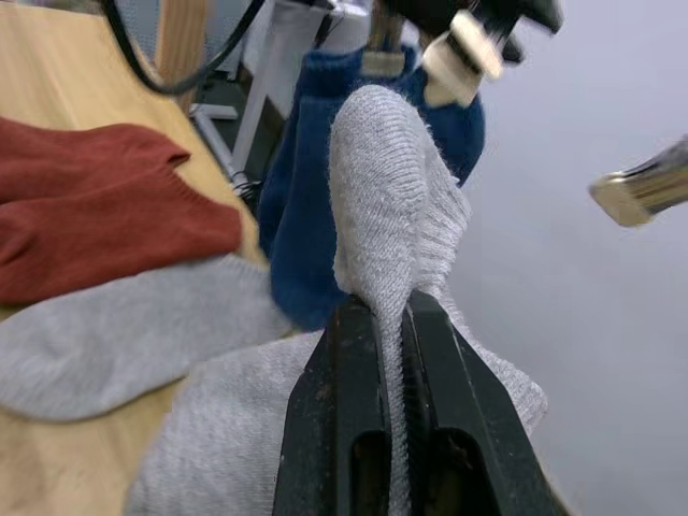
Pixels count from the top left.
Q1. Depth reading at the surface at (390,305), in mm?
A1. approx. 84 mm

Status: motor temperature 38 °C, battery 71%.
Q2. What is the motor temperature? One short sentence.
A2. The motor temperature is 38 °C.

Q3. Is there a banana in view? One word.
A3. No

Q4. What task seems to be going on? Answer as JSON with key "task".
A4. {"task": "hanging socks on clips"}

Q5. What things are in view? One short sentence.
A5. In view are grey, red and blue socks, a wooden tabletop, clips, a black cable and a black gripper.

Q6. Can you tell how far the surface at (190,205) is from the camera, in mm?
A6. approx. 327 mm

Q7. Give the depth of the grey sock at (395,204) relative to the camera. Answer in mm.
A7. approx. 88 mm

